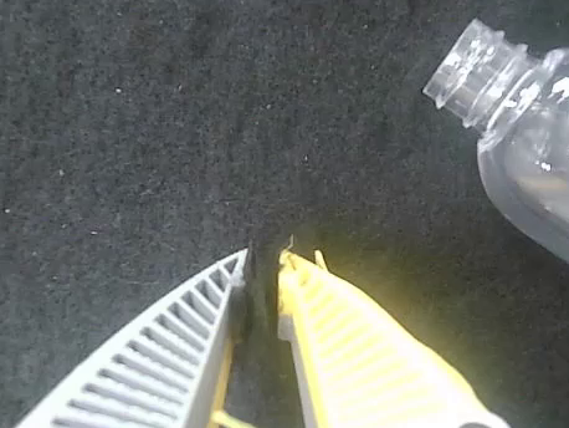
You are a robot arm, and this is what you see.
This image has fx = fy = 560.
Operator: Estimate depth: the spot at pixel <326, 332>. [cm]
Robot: About 10.1 centimetres.
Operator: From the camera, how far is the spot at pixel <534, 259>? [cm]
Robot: About 13.0 centimetres.
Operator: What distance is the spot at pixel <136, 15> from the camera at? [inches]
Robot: About 5.5 inches.
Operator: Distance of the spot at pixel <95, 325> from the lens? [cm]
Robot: About 14.0 centimetres.
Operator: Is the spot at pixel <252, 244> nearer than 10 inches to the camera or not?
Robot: Yes.
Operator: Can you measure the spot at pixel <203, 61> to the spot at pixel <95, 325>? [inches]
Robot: About 2.7 inches.
